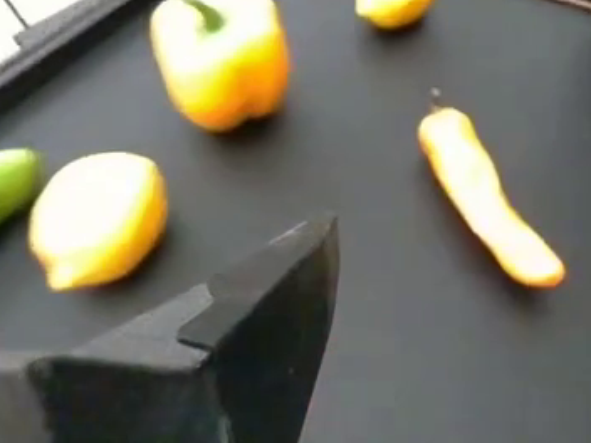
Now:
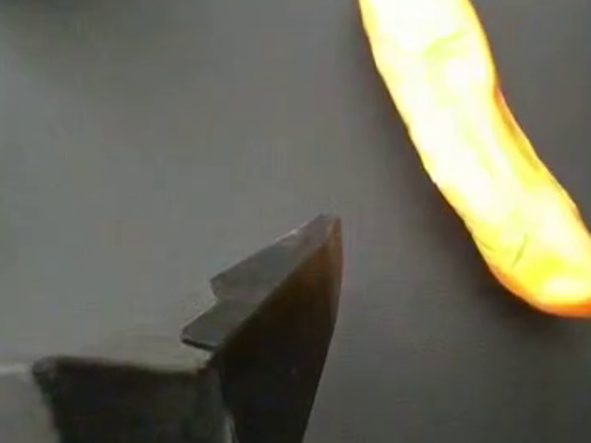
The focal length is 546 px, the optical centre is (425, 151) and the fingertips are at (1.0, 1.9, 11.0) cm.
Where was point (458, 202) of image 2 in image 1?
[486, 238]
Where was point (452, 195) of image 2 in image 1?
[483, 235]
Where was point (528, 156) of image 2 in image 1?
[516, 216]
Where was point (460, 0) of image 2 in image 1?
[479, 149]
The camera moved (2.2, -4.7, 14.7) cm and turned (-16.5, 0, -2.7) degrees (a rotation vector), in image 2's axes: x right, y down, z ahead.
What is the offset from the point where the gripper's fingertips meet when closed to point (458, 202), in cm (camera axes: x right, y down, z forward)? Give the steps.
Match in image 1: (486, 238)
Lens distortion: small
Without the rotation = (486, 238) rotated by (16.5, 0, 2.7) degrees = (485, 82)
Disparity in y = 82 - 202 = -120 px
Pixels from centre = 82 - 151 = -69 px
Depth = (focal length × move down - pixels from centre × move ahead) / disparity = (546 × (-4.7) - (-69) × 14.7) / (-120) = (-2566.2 - (-1014.3)) / (-120) = -1551.9 / (-120) = 12.9 cm
Right of the camera = (x - centre x) × depth / focal length = (458 - 425) × 12.9 / 546 = 0.8 cm
Down from the camera = (y - centre y) × depth / focal length = (202 - 151) × 12.9 / 546 = 1.2 cm
From the fingertips = (right, down, depth) - fingertips = (0.8, 1.2, 12.9) - (1.0, 1.9, 11.0) = (-0.2, -0.7, 1.9) cm
If I closed now, would that point be between the fingertips? no
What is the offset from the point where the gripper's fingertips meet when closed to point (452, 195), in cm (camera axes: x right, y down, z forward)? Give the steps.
Match in image 1: (483, 235)
Lens distortion: small
Without the rotation = (483, 235) rotated by (16.5, 0, 2.7) degrees = (483, 79)
Disparity in y = 79 - 195 = -116 px
Pixels from centre = 79 - 151 = -72 px
Depth = (focal length × move down - pixels from centre × move ahead) / disparity = (546 × (-4.7) - (-72) × 14.7) / (-116) = (-2566.2 - (-1058.4)) / (-116) = -1507.8 / (-116) = 13.0 cm
Right of the camera = (x - centre x) × depth / focal length = (452 - 425) × 13.0 / 546 = 0.6 cm
Down from the camera = (y - centre y) × depth / focal length = (195 - 151) × 13.0 / 546 = 1.0 cm
From the fingertips = (right, down, depth) - fingertips = (0.6, 1.0, 13.0) - (1.0, 1.9, 11.0) = (-0.4, -0.9, 2.0) cm
If I closed now, would that point be between the fingertips? no
